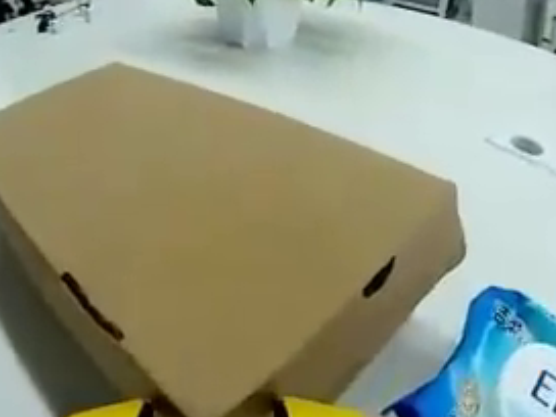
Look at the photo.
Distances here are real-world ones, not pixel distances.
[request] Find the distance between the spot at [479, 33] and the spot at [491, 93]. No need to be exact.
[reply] 16 inches
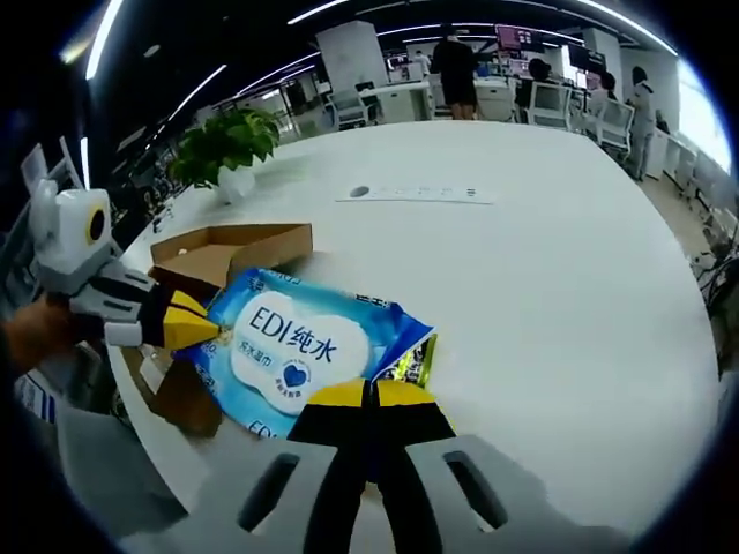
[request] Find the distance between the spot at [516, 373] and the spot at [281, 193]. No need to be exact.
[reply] 25 inches
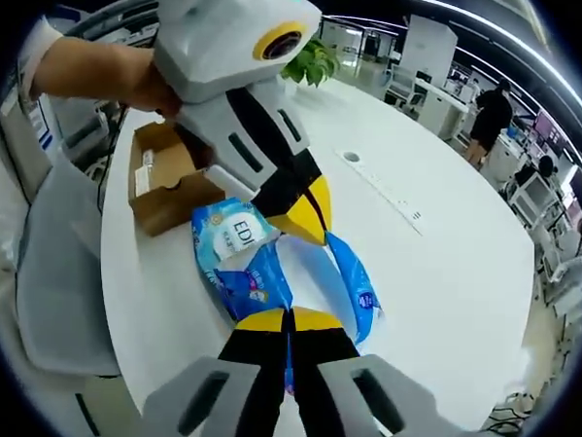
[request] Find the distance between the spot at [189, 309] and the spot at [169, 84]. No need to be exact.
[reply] 10 inches
